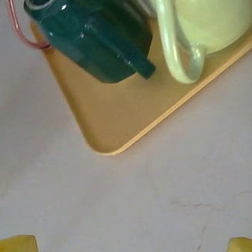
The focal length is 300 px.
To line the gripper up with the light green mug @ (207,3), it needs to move 2.1 in right.
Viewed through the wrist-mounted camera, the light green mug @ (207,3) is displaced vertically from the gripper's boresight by 2.5 in up.
